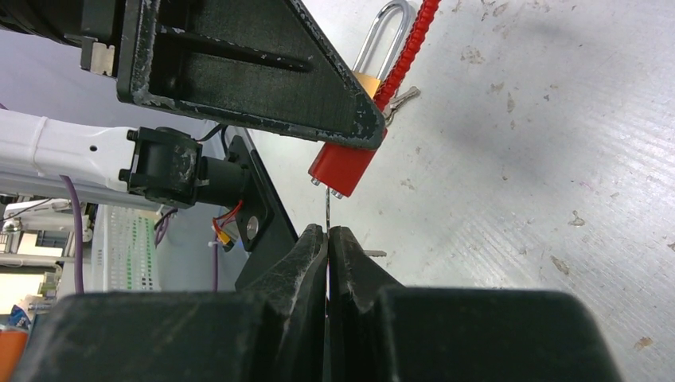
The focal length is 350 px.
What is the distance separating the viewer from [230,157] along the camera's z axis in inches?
20.60

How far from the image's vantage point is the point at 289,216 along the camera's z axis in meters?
0.39

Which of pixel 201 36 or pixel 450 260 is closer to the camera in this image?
pixel 201 36

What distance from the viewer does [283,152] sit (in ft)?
1.41

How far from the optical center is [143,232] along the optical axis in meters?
0.78

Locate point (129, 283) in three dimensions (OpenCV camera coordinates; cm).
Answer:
(-41.4, 18.8, 69.0)

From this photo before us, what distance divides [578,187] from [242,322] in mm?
191

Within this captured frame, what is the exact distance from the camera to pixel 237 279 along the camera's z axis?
1.502 ft

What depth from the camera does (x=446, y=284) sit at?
0.722 feet

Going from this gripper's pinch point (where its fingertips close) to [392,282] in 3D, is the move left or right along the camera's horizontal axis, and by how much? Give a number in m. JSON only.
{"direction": "right", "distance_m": 0.017}

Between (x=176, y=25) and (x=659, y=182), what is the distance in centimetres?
20.3

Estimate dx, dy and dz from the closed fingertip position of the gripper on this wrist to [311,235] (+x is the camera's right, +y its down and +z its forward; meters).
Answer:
(-0.006, -0.001, -0.021)

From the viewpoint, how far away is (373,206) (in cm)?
28.6

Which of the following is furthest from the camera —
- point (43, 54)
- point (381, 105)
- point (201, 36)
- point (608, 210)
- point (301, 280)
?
point (43, 54)

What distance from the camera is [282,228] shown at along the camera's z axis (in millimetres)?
392

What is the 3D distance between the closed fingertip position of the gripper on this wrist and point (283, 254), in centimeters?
24.0

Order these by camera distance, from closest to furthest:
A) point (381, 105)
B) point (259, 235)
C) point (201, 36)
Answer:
point (201, 36)
point (381, 105)
point (259, 235)

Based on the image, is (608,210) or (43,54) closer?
(608,210)

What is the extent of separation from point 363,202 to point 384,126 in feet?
0.58

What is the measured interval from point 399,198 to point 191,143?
10.90 inches

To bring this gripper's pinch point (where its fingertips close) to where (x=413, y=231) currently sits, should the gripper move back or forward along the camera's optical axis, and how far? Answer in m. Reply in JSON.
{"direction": "forward", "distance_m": 0.100}

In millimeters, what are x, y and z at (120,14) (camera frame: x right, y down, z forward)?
(-68, -56, 108)

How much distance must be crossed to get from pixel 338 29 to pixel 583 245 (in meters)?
0.32

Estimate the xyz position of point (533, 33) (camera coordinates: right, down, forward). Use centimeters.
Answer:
(12.0, -9.4, 20.6)

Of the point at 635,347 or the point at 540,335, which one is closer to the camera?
the point at 540,335

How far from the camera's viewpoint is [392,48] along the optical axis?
0.970ft

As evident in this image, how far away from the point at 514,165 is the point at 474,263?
0.207 feet
